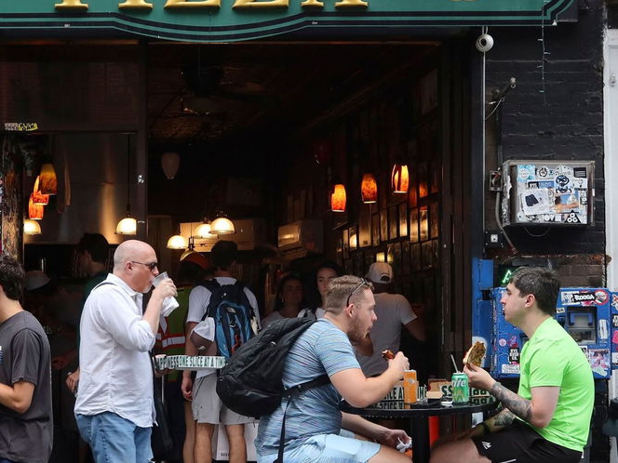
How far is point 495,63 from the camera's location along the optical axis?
25.7 feet

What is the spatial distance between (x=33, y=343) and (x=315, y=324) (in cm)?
130

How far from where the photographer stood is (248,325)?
8347 millimetres

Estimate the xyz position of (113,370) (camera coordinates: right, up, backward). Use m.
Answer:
(-1.01, -0.72, -5.79)

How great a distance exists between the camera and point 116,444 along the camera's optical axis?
226 inches

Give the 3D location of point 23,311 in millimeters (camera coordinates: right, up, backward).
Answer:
(-1341, -377, -5249)

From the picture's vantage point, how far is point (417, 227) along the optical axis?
32.5ft

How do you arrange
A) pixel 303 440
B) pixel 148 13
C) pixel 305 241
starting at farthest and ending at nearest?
pixel 305 241
pixel 148 13
pixel 303 440

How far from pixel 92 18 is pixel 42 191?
1549 mm

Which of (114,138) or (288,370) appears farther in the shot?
(114,138)

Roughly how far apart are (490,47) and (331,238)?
572 centimetres

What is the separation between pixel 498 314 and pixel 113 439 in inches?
114

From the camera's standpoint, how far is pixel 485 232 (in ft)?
25.3

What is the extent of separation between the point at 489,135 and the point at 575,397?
295 centimetres

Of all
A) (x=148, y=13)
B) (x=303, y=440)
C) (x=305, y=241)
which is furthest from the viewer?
(x=305, y=241)

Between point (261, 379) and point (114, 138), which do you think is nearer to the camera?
point (261, 379)

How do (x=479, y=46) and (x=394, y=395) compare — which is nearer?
(x=394, y=395)

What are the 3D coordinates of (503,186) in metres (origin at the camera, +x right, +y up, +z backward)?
(1.29, 0.30, -7.64)

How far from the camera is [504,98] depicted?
25.5ft

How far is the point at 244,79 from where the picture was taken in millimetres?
11936

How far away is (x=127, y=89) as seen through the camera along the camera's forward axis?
8121 mm

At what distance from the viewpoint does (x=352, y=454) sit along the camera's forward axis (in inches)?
195

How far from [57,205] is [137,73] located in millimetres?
1184
